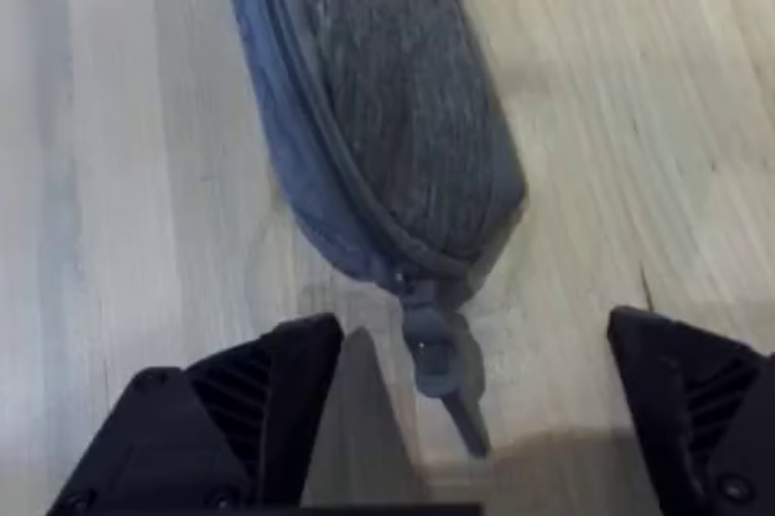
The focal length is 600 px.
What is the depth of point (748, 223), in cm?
20.5
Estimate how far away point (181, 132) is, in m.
0.262
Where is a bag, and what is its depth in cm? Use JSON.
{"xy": [391, 131], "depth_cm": 16.8}
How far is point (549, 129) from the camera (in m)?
0.227
